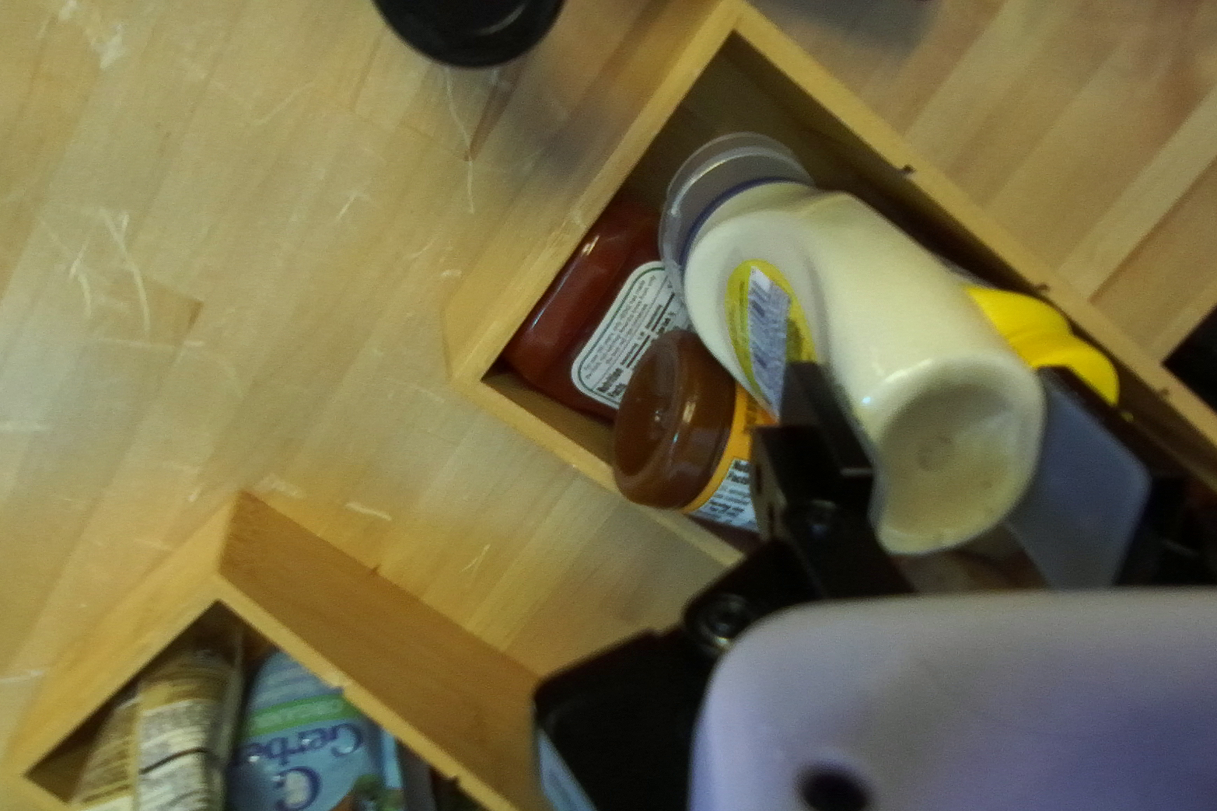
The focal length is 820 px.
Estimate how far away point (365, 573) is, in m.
0.368
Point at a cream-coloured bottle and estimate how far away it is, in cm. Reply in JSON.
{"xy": [872, 311], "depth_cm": 16.1}
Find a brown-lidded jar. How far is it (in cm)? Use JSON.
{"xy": [672, 421], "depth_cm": 24.0}
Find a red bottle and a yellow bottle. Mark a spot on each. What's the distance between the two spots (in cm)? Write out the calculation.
Red bottle: pixel (592, 320), depth ~ 27.0 cm
Yellow bottle: pixel (1050, 334), depth ~ 22.1 cm
Gap in the image plane ~ 12.5 cm
Depth gap = 27.0 - 22.1 = 4.9 cm
Straight-line distance = sqrt(gap in the image plane**2 + depth gap**2) = sqrt(12.5**2 + 4.9**2) = 13.4 cm
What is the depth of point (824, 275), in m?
0.179
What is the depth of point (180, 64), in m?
0.260
